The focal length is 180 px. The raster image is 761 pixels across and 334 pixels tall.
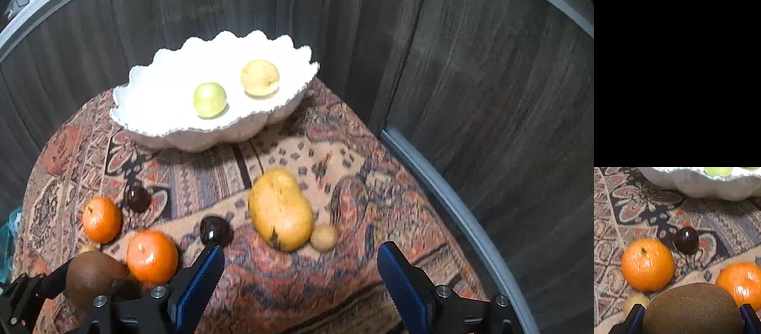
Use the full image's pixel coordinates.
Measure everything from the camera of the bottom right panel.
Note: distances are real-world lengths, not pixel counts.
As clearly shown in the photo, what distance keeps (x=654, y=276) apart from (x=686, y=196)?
14.7 cm

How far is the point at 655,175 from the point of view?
20.0 centimetres

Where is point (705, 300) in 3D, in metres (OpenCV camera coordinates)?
(0.015, 0.026, 0.092)

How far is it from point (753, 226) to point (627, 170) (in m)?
0.242

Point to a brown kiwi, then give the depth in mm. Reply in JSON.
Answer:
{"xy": [694, 326], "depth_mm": 84}

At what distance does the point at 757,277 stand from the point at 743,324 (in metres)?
0.050

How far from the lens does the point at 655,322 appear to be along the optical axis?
92 mm

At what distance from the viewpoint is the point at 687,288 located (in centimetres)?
10.2

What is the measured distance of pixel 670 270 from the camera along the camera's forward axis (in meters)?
0.154

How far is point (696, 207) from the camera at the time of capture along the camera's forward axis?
0.764ft

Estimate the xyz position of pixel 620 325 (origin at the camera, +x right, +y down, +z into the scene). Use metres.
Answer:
(-0.030, 0.039, 0.086)

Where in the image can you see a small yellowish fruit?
[635,302]

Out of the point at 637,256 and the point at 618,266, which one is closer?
the point at 637,256

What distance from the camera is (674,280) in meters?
0.166

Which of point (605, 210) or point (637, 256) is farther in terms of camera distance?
point (605, 210)

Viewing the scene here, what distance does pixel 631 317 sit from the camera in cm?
9.2

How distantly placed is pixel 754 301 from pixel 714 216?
0.128m

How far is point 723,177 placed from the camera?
0.558ft

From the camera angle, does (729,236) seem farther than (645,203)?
No
